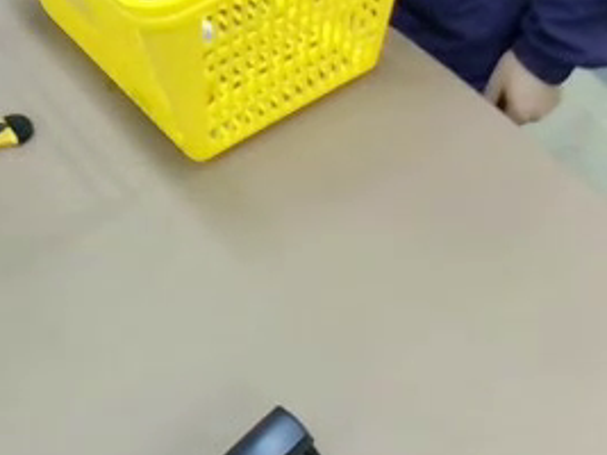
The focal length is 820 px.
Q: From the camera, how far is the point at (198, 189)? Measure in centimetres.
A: Relative to the camera, the point at (198, 189) sits at a depth of 64 centimetres.
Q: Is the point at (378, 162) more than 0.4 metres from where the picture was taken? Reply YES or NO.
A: YES
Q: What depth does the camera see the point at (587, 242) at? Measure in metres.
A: From the viewpoint of this photo, the point at (587, 242) is 0.61 metres away.
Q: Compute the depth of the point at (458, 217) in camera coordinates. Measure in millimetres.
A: In camera coordinates, the point at (458, 217) has a depth of 620 millimetres.
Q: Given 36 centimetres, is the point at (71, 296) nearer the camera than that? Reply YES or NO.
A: NO
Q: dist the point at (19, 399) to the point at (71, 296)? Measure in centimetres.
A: The straight-line distance between the point at (19, 399) and the point at (71, 296) is 9 centimetres.
